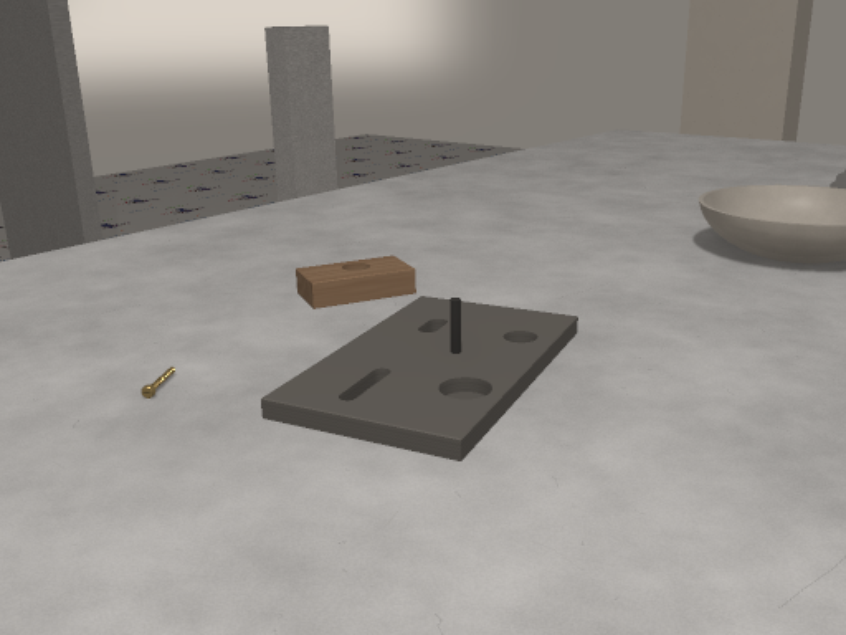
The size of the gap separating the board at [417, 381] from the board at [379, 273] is 3.2 cm.
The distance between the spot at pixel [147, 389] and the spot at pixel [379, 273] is 16.5 cm.
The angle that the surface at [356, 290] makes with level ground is 90°.
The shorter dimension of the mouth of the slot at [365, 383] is 0.8 cm.
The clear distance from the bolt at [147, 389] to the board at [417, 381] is 5.6 cm.
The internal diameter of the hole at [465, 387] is 2.2 cm.
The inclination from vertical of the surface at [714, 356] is 90°.
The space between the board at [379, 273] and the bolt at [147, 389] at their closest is 10.7 cm.
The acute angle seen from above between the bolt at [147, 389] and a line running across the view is 81°.
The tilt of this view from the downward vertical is 71°.
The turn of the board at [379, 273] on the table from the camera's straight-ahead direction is 67°.
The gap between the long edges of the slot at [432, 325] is 1.0 cm.
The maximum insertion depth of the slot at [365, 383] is 0.7 cm.
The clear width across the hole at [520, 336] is 1.7 cm.
